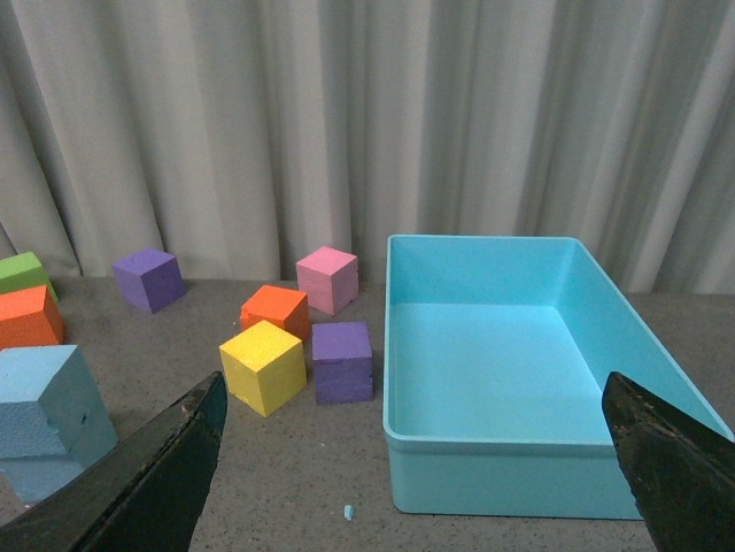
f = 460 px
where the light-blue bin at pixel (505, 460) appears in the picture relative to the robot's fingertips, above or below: Below
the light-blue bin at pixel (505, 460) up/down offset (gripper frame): Down by 20 cm
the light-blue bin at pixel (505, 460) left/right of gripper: Right
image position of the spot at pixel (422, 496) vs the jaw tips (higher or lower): Lower
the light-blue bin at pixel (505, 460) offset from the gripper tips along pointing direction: 14 cm
